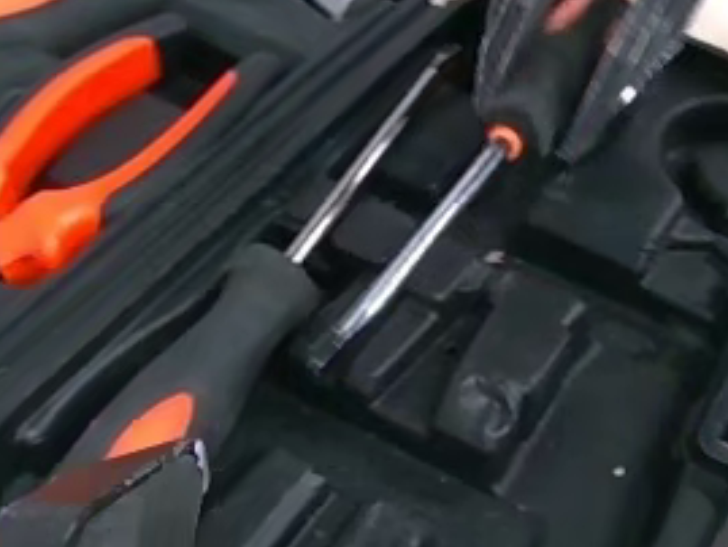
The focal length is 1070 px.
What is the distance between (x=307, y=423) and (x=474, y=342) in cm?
4.2

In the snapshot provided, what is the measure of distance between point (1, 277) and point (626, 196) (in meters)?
0.155

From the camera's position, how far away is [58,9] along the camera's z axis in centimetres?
31.9

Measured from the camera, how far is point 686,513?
211 mm

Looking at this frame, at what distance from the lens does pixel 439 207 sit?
26.7 centimetres

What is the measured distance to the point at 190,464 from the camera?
10.1cm

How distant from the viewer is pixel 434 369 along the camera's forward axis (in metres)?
0.247

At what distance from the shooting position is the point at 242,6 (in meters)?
0.331

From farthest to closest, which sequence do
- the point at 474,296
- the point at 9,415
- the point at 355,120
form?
the point at 355,120
the point at 474,296
the point at 9,415

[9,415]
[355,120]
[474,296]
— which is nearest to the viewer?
[9,415]

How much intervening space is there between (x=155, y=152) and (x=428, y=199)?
0.069 meters

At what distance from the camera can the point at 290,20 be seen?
0.328 m

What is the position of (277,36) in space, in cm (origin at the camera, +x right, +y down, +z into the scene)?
(-2.4, -6.6, 32.1)

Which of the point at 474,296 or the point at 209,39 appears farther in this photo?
the point at 209,39

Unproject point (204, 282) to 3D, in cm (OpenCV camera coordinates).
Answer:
(-3.6, 0.3, 25.4)

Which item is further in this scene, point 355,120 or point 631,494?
point 355,120

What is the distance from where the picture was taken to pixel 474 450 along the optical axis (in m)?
0.230

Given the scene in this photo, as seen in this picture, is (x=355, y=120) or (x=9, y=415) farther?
(x=355, y=120)

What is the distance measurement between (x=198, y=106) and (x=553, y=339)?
0.114m

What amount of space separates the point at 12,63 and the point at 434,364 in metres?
0.145

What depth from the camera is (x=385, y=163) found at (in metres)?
0.290

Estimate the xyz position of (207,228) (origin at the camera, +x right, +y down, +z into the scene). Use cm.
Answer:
(-3.6, -1.0, 26.1)

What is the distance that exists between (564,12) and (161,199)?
0.376 ft
